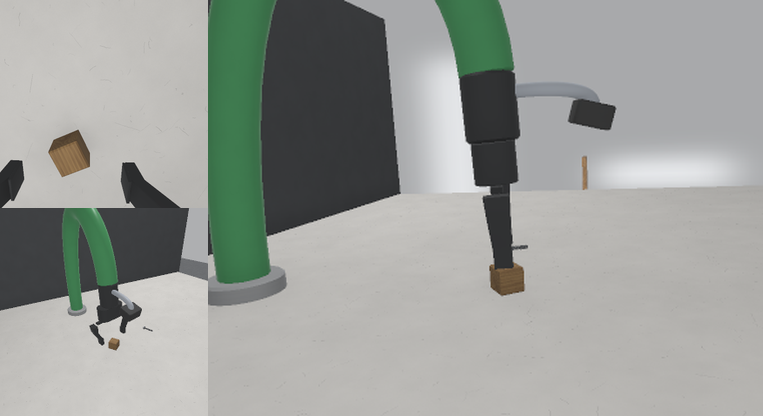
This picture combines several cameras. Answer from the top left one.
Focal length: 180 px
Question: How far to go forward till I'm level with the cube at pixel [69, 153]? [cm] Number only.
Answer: 1.4

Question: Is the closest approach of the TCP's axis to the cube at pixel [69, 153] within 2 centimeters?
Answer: Yes

